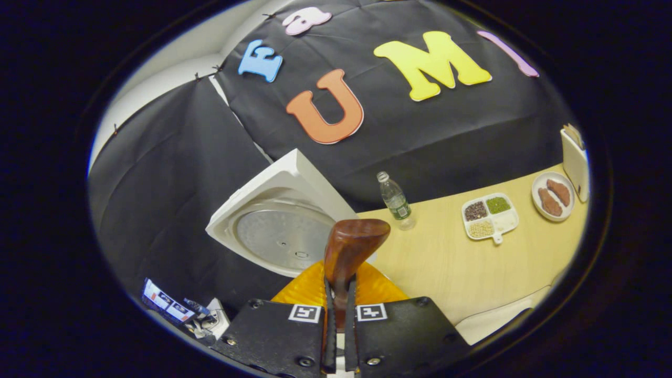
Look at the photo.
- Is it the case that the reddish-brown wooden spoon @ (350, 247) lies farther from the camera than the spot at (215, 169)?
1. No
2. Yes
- 1. No
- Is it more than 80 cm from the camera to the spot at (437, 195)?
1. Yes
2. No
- 2. No
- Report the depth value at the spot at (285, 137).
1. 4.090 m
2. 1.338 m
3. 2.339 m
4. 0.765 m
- 4. 0.765 m
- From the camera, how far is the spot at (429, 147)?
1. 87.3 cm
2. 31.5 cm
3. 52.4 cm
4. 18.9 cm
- 3. 52.4 cm
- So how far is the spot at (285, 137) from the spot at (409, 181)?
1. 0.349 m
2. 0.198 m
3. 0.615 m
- 3. 0.615 m
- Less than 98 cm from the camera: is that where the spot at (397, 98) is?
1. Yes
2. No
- 1. Yes
